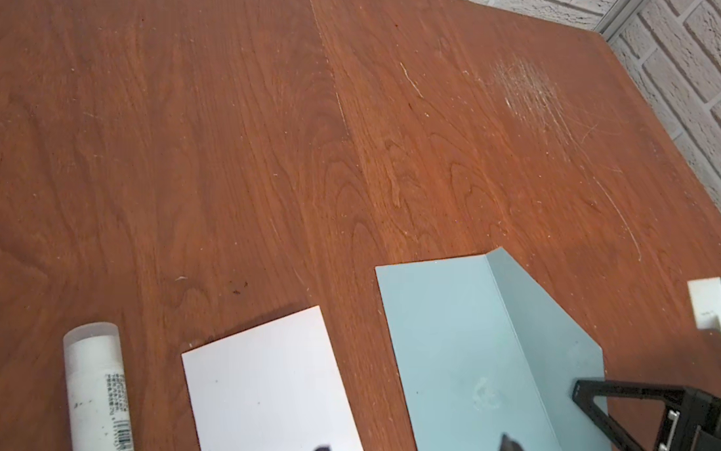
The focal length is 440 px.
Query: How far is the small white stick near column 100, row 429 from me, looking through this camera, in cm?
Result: 24.6 centimeters.
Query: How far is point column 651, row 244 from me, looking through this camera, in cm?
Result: 51.8 centimeters.
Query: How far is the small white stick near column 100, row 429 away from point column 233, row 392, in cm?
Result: 6.9 centimeters.
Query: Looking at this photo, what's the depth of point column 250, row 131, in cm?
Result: 40.0 centimeters.
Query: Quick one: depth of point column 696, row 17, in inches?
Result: 26.4 inches.
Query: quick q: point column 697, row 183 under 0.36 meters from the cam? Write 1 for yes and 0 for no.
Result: 0
